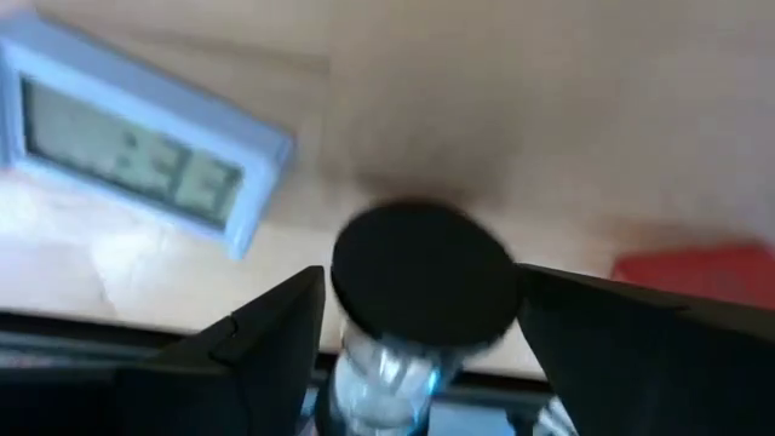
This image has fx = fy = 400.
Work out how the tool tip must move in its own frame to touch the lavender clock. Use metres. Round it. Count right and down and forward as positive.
(-0.07, -0.04, -0.01)
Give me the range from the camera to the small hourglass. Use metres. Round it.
0.09
